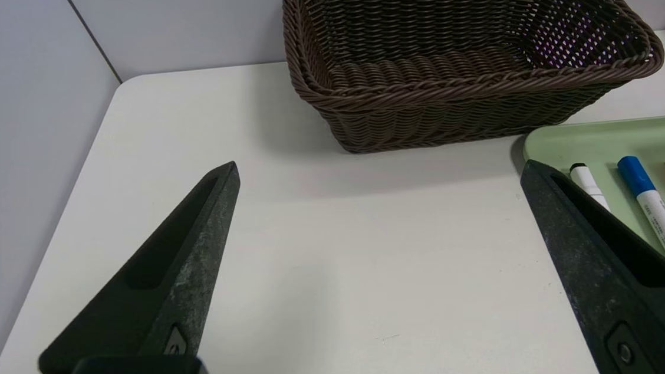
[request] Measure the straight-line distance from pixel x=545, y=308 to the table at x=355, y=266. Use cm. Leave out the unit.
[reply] 14.3
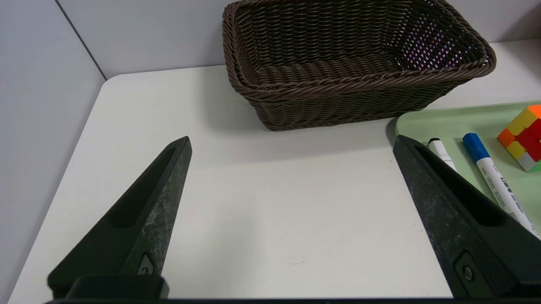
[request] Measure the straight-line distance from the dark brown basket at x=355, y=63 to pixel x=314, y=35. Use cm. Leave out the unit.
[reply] 8.1
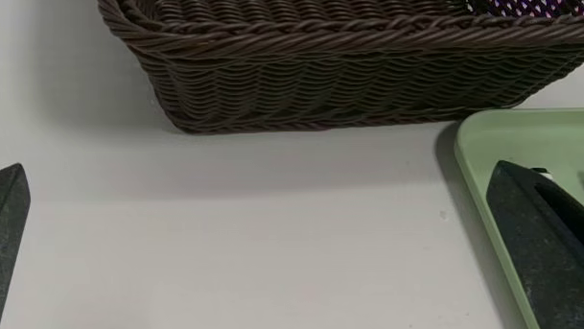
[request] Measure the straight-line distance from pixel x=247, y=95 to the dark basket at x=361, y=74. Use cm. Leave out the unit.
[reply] 6.1
